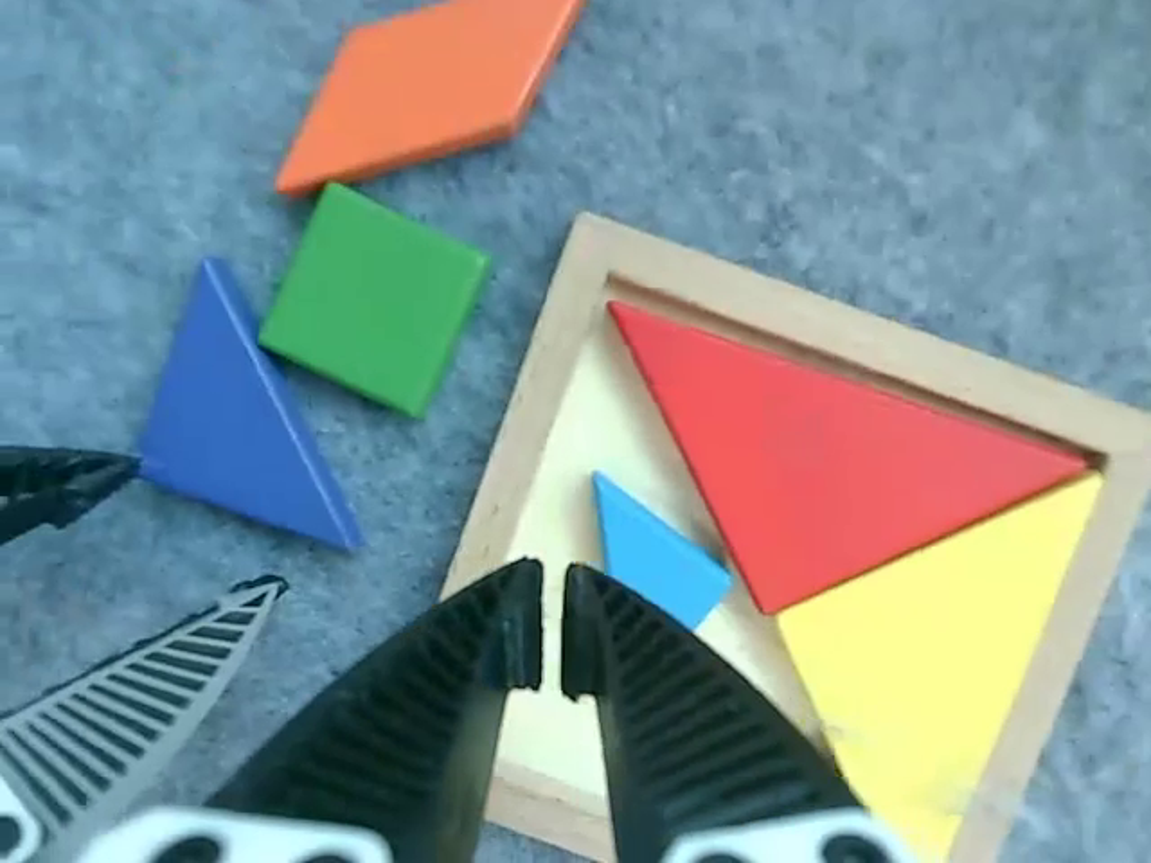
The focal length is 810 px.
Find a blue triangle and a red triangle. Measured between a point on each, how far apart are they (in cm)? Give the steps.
Blue triangle: at (225, 441), depth ≈ 15.7 cm
Red triangle: at (829, 475), depth ≈ 15.3 cm
Offset in the image plane ≈ 11.6 cm
Depth offset = 15.7 - 15.3 = 0.4 cm
Total distance = √(offset in the image plane² + depth offset²) = √(11.6² + 0.4²) = 11.6 cm
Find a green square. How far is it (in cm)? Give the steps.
Position in the image: (378, 297)
Edges: (292, 263), (458, 337)
Apparent span = √((458 - 292)² + (337 - 263)²) = 182 px
Actual span ≈ 3.4 cm
Distance from the camera = focal length × actual span / apparent span = 810 × 3.4 / 182 = 15.1 cm
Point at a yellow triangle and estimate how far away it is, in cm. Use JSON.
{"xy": [912, 655], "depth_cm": 15.4}
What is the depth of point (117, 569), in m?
0.17
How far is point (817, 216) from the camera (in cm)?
16.0
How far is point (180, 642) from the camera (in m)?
0.14
